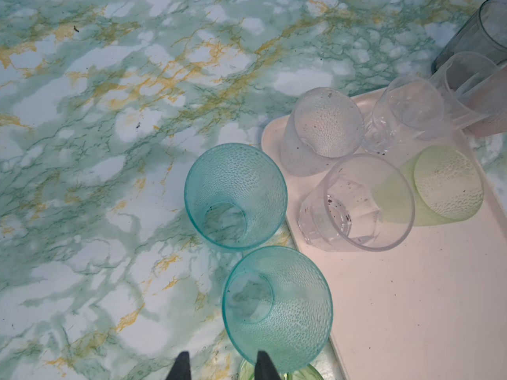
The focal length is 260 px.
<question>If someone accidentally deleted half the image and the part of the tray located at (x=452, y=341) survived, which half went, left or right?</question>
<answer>Left.</answer>
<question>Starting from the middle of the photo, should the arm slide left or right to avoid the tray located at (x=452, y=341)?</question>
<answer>Left.</answer>
